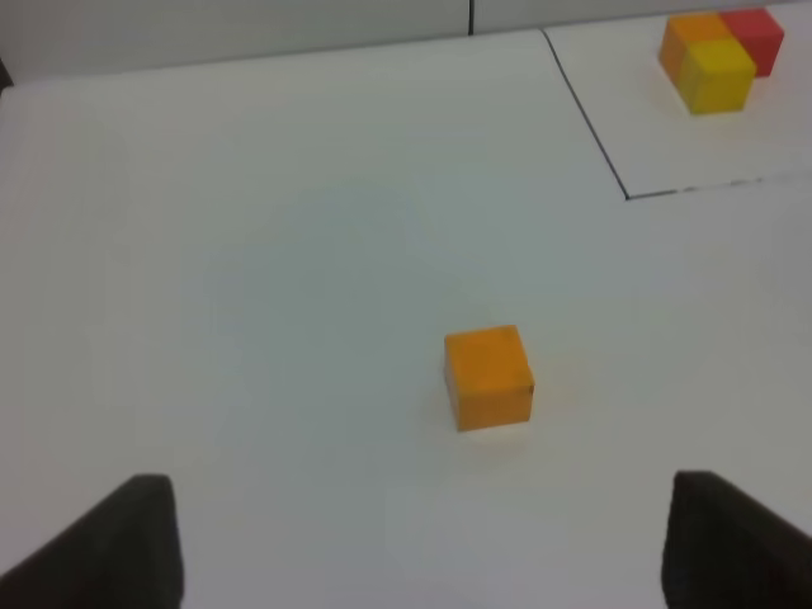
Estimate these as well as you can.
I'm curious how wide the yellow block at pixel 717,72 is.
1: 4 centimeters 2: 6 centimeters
2
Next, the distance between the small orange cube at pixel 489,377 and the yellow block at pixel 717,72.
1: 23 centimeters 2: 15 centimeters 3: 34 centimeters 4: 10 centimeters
3
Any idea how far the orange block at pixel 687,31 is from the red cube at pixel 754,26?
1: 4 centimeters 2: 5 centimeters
2
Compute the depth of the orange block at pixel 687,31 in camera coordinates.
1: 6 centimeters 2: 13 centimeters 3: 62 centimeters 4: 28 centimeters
3
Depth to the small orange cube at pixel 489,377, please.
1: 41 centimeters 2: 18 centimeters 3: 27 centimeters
1
